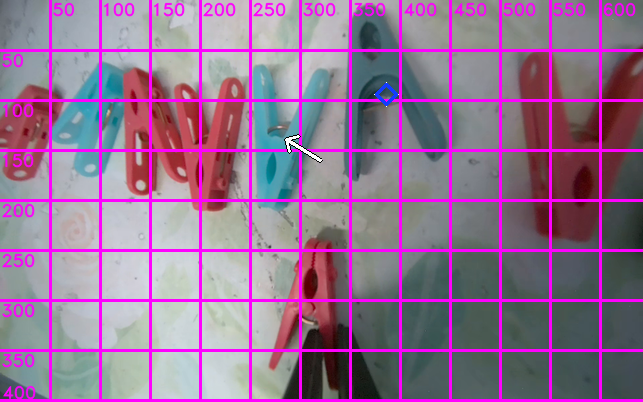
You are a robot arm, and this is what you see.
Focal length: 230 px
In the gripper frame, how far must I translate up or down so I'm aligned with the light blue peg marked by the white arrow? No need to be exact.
0.07 meters up.

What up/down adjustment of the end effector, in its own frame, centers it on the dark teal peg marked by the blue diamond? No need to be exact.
0.09 meters up.

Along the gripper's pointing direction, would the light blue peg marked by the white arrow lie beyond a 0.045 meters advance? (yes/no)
No.

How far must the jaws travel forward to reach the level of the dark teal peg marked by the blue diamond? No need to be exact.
0.03 meters.

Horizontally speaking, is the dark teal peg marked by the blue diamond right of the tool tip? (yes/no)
Yes.

